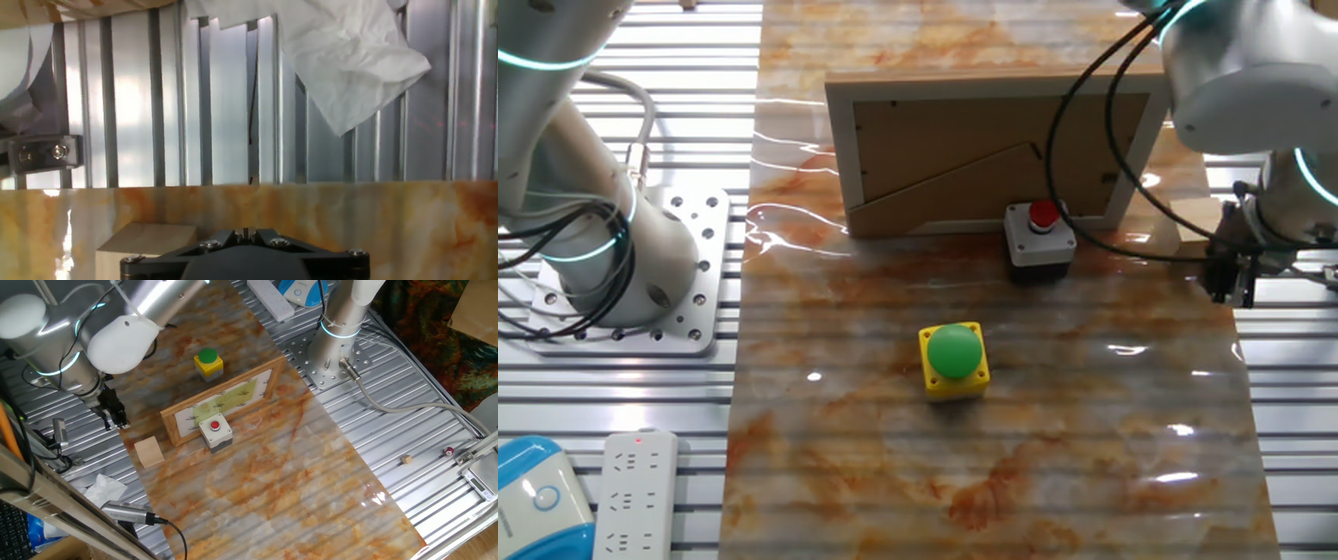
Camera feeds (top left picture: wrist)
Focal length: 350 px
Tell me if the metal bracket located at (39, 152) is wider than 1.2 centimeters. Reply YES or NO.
YES
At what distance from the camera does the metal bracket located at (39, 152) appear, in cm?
28.2 centimeters
